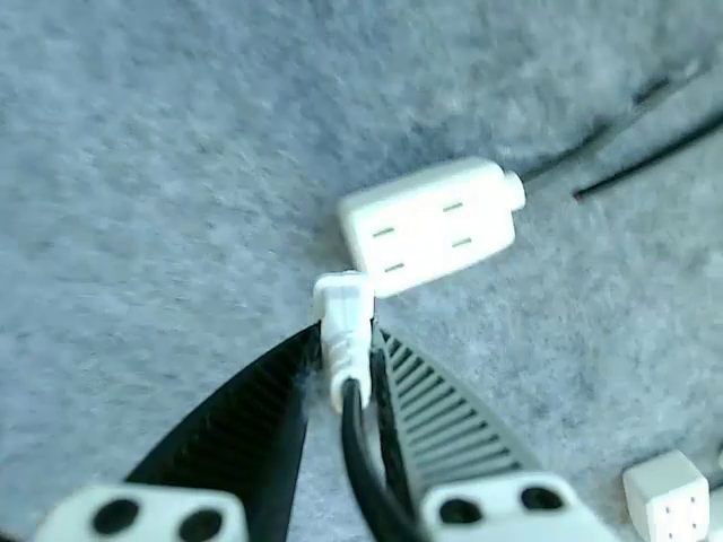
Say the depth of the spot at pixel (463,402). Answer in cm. around 10.1 centimetres
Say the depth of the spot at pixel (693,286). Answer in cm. around 19.7 centimetres
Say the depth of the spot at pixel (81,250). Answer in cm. around 16.1 centimetres
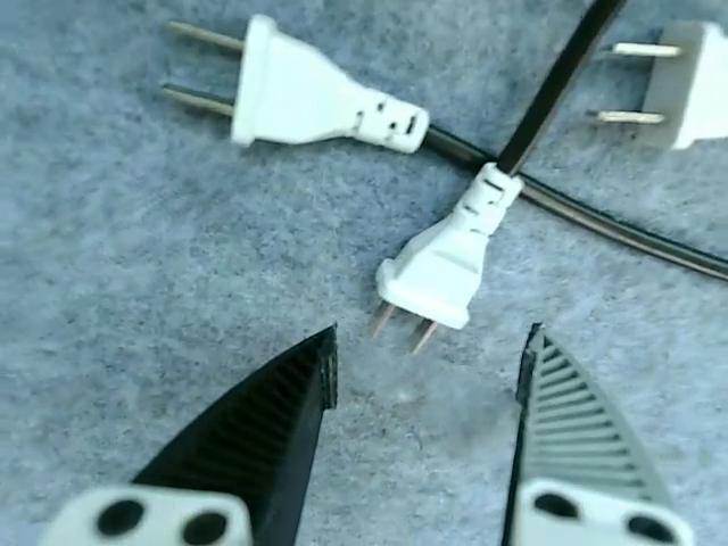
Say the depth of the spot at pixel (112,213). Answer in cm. around 12.3 centimetres
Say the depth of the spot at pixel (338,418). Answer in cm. around 15.9 centimetres
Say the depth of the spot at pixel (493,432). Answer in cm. around 16.4 centimetres
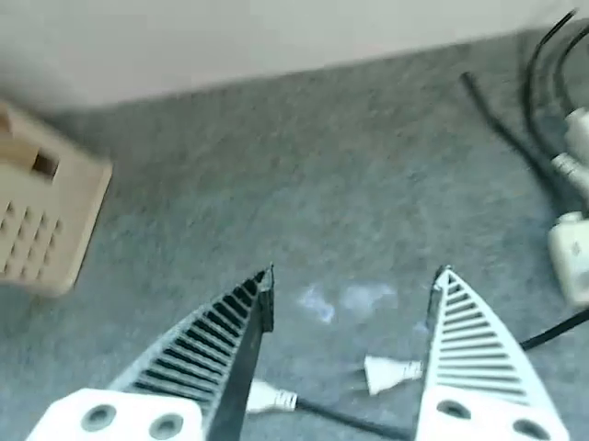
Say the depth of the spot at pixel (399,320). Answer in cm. around 28.7 centimetres
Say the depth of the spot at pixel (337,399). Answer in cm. around 28.3 centimetres
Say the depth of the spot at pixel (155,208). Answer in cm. around 38.0 centimetres
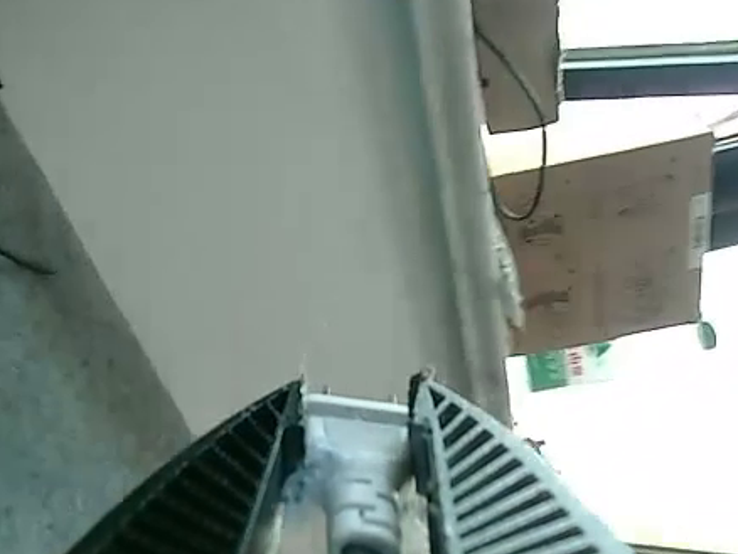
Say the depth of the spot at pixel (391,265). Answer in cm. around 51.1 centimetres
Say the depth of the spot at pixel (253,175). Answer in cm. around 46.3 centimetres
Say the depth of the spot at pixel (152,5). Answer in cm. around 39.6 centimetres
